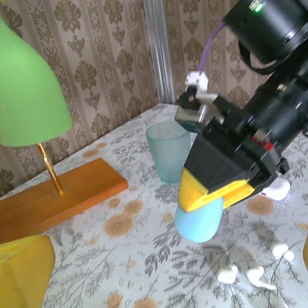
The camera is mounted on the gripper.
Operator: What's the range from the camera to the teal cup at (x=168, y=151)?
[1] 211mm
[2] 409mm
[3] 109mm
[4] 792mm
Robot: 2
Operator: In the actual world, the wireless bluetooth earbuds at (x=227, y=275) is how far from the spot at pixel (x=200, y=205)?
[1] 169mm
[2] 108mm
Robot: 2
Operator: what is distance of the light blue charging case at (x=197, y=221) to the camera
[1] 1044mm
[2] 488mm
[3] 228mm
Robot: 3
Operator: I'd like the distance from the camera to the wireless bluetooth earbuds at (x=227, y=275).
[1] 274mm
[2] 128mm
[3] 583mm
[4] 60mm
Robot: 1
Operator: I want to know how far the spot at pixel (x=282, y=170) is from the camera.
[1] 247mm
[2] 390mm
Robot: 1
